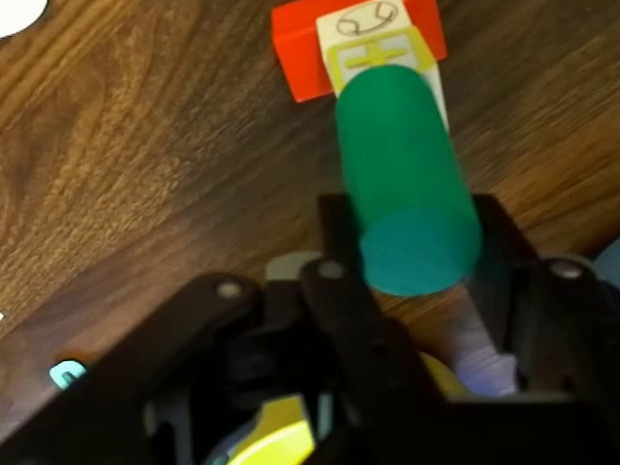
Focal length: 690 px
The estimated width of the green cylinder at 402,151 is 2.7 centimetres.
